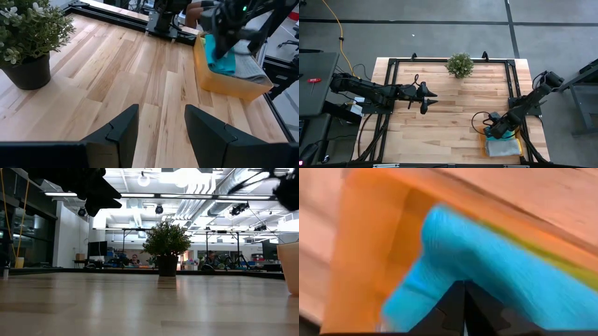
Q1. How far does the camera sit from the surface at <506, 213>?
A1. approx. 0.152 meters

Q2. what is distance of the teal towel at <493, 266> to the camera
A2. approx. 0.109 meters

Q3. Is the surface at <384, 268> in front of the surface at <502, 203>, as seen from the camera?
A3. no

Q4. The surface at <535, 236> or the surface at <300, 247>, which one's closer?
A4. the surface at <535, 236>

